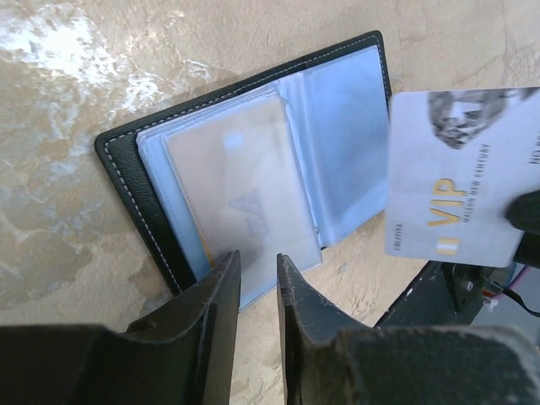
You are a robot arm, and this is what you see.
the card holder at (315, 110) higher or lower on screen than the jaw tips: Higher.
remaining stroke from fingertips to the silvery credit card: 1.1 cm.
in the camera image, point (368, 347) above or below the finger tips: Below.
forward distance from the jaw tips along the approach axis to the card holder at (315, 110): 6.1 cm.
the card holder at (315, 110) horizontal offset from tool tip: 2.8 cm right.
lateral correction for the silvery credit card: 7.6 cm right.
